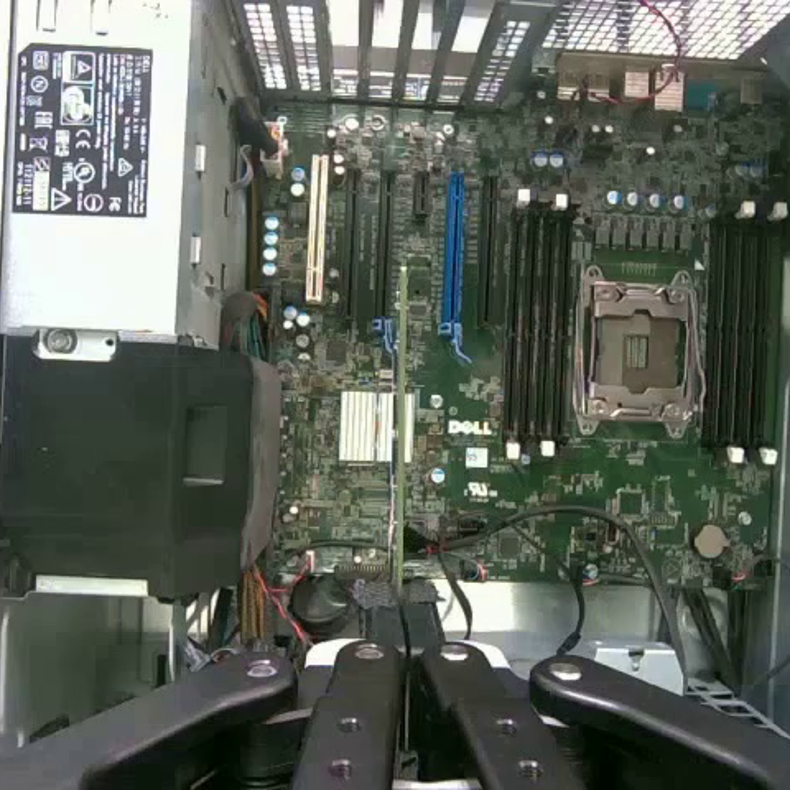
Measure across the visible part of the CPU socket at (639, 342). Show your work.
Actual size ≈ 8.4 cm
Edge pixels: (637, 420), (642, 284)
Size in pixels = sqrt((642 - 637)^2 + (420 - 284)^2) = 136 px
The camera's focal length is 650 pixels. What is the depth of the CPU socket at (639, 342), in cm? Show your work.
Depth = focal length * actual size / size in pixels = 650 * 8.4 / 136 = 40.1 cm
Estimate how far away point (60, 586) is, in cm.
24.1
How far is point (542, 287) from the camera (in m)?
0.40
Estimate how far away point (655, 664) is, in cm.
36.6
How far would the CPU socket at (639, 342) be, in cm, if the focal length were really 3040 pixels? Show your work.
Depth = focal length * actual size / size in pixels = 3040 * 8.4 / 136 = 187.8 cm
